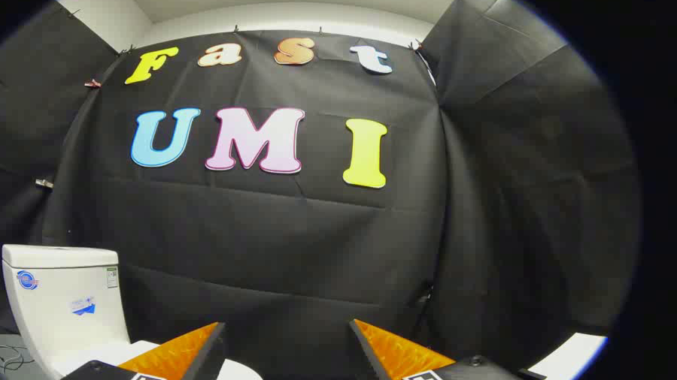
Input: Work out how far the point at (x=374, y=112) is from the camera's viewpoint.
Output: 98.6 cm.
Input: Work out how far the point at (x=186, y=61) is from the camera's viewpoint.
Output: 102.8 cm.
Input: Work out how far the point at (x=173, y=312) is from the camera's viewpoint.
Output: 62.4 cm.
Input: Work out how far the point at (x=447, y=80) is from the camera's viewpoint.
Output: 90.4 cm.
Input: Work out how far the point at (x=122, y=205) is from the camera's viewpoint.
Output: 72.6 cm.
